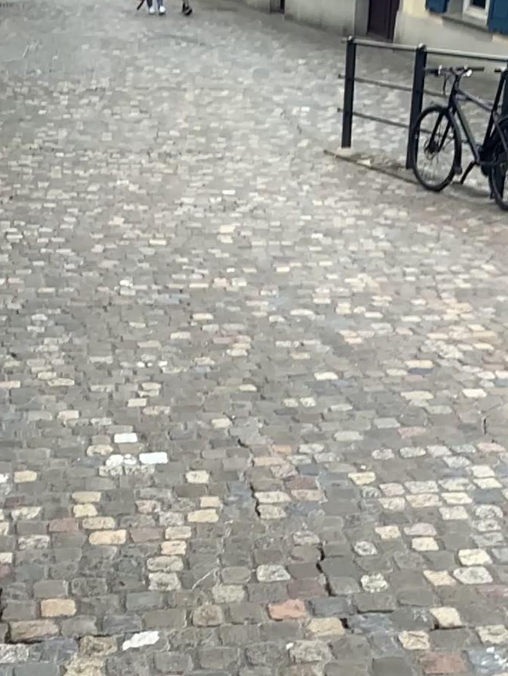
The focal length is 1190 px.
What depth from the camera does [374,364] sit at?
15.4 ft

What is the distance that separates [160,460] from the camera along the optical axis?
382 centimetres

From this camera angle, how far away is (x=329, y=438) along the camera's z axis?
158 inches

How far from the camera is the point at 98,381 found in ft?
14.6

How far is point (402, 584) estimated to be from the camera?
118 inches

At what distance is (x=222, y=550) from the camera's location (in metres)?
3.19

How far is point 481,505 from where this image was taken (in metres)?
3.50
